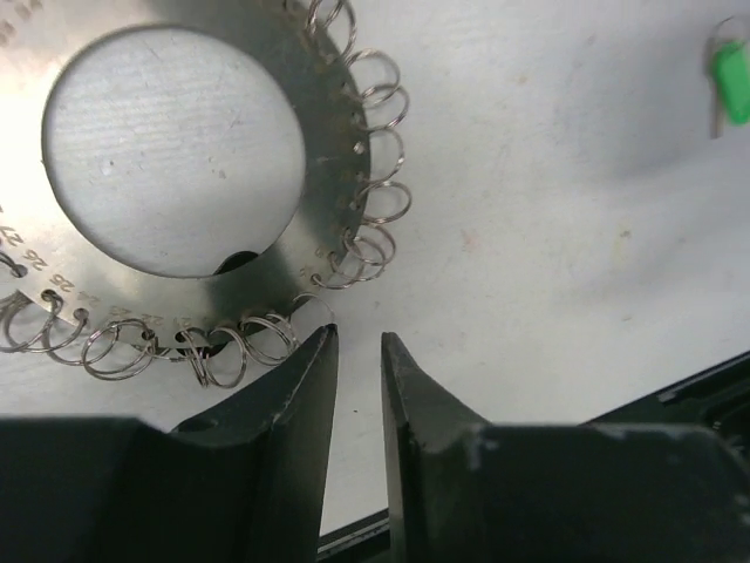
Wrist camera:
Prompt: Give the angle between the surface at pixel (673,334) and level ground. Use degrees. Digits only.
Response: 0

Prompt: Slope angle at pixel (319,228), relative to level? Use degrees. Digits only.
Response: 4

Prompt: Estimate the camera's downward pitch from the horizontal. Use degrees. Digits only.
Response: 66

